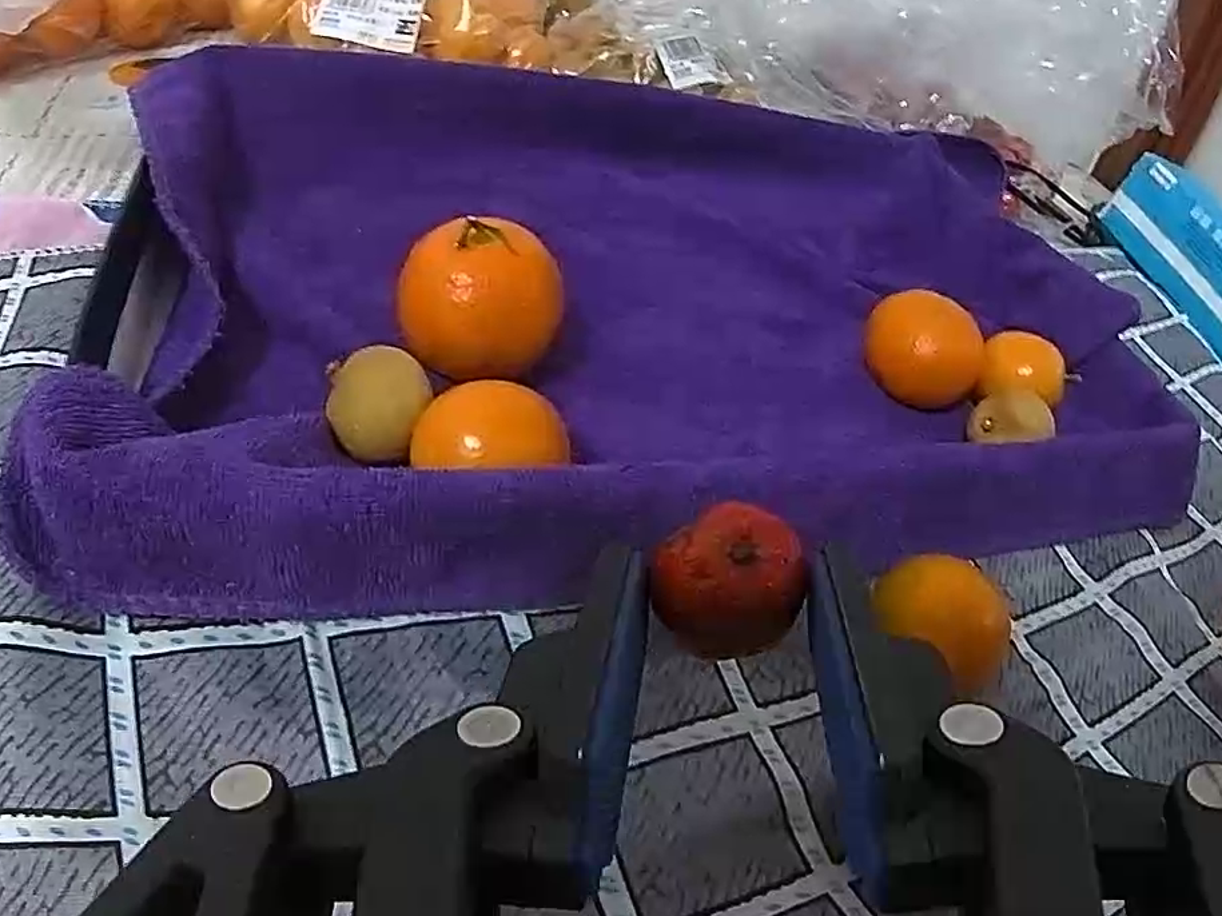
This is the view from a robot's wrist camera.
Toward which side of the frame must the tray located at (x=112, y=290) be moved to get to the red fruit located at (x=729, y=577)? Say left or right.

Right.

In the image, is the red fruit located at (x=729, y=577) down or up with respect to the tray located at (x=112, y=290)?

Down.

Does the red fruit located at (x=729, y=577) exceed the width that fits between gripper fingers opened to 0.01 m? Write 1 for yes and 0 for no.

1

